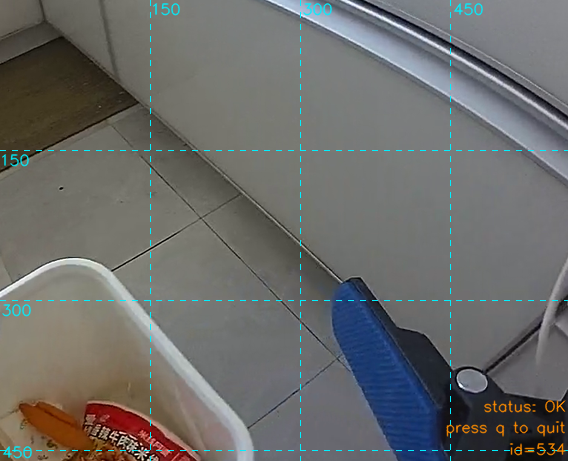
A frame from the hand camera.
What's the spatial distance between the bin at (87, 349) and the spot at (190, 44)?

I get 0.369 metres.

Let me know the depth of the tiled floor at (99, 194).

Roughly 0.712 metres from the viewpoint.

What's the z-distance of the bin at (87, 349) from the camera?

Somewhere near 0.400 metres.

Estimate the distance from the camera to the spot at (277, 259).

0.667 metres from the camera.

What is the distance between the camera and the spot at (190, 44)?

I'd say 0.512 metres.

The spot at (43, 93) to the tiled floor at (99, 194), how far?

About 0.348 metres apart.

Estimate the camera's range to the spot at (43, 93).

Depth: 0.856 metres.

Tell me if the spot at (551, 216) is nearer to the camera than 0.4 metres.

yep

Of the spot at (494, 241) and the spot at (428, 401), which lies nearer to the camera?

the spot at (428, 401)

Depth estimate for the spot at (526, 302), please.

That's 0.338 metres.

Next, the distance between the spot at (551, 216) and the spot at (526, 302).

That's roughly 0.087 metres.

